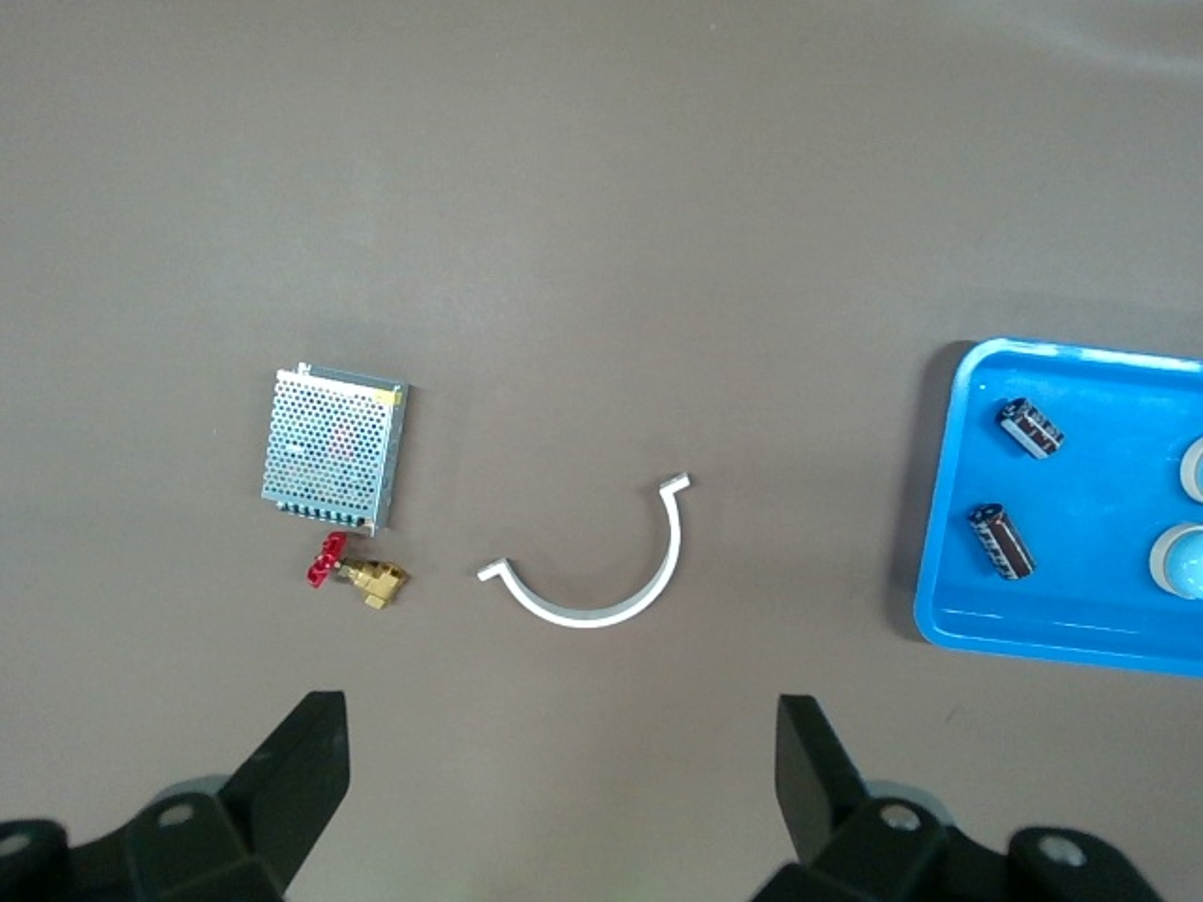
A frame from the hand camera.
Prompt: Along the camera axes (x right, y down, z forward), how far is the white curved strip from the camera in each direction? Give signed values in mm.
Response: (12, 131, 627)

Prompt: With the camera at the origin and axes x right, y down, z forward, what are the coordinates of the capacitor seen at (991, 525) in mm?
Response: (320, 55, 603)

